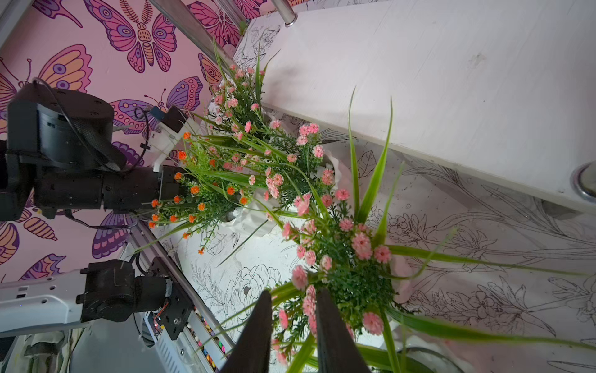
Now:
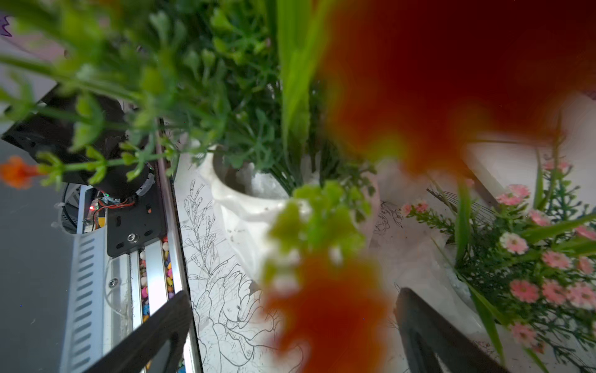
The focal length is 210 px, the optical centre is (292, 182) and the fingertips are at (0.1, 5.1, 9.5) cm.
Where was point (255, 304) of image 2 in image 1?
[251, 299]
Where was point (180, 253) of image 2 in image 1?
[205, 308]
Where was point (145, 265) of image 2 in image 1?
[193, 329]
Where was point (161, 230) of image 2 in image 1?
[189, 304]
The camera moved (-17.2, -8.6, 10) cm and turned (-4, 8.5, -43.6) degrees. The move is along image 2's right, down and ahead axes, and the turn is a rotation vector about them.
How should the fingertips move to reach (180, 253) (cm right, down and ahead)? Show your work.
In image 1: (205, 308)
Lens distortion: small, but non-square pixels can throw off triangulation
Depth by eye: about 27.7 cm
Right of the camera: about -14.7 cm
Down from the camera: about 8.7 cm
From the fingertips = (right, down, depth) - fingertips = (-14.7, 8.7, 27.7) - (0.1, 5.1, 9.5) = (-14.8, 3.6, 18.2) cm
Between the fingers? no
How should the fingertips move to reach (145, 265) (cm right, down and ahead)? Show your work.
In image 1: (193, 329)
Lens distortion: small, but non-square pixels can throw off triangulation
Depth by eye: about 27.1 cm
Right of the camera: about -19.0 cm
Down from the camera: about 10.0 cm
From the fingertips = (right, down, depth) - fingertips = (-19.0, 10.0, 27.1) - (0.1, 5.1, 9.5) = (-19.1, 4.9, 17.6) cm
Between the fingers? no
